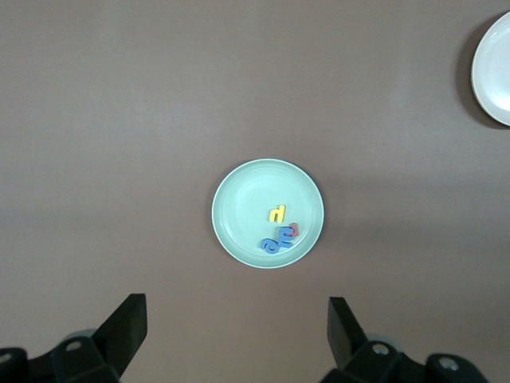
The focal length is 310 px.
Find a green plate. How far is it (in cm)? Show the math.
Pixel: (240, 192)
Edges: (211, 213), (323, 213)
Size in pixels = 323 - 211 = 112 px
Physical size ≈ 20.0 cm
Depth = focal length * physical size / size in pixels = 310 * 20.0 / 112 = 55.4 cm
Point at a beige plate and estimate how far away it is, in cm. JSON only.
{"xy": [494, 67], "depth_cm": 53.4}
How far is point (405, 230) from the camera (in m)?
0.58
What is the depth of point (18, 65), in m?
0.55
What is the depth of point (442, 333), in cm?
60.6
